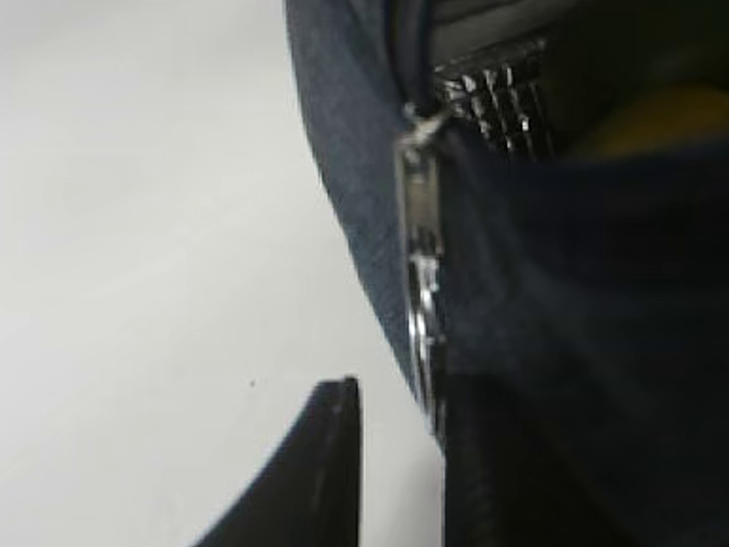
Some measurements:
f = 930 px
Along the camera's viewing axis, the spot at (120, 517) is 7.4 inches out.
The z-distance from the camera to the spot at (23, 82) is 10.6 inches.
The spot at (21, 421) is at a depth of 8.1 inches.
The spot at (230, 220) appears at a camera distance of 9.1 inches.
